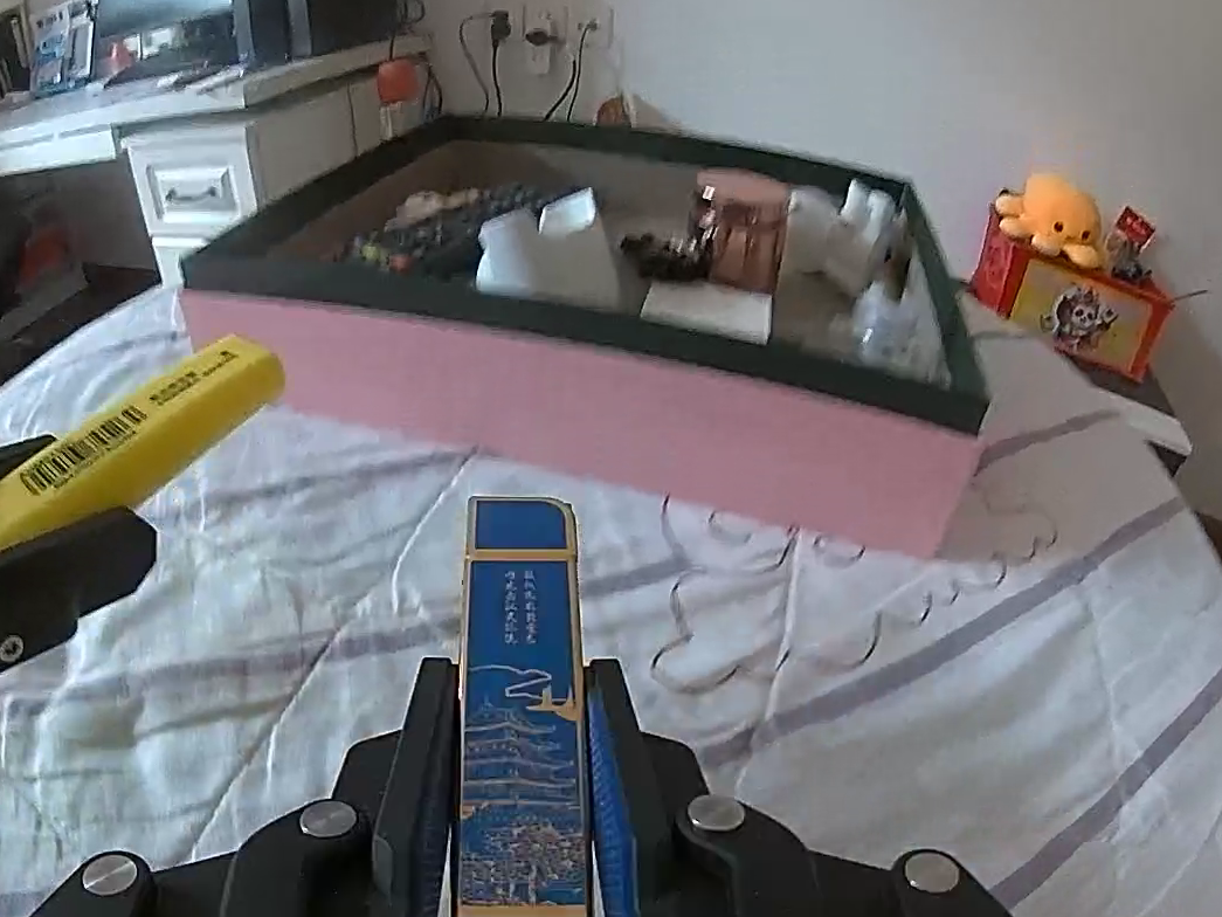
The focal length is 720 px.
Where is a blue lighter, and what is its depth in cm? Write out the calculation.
Location: (524, 718)
Edge pixels: (462, 718), (587, 721)
Span in the image = sqrt((587 - 462)^2 + (721 - 718)^2) = 125 px
Actual span ≈ 1.8 cm
Depth = focal length * actual span / span in the image = 720 * 1.8 / 125 = 10.4 cm
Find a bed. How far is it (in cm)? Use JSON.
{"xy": [939, 753], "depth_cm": 14.7}
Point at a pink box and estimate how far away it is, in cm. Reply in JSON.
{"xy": [647, 391], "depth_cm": 20.2}
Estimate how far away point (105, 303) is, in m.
1.963
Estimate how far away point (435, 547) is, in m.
0.208
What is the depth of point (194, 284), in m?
0.245
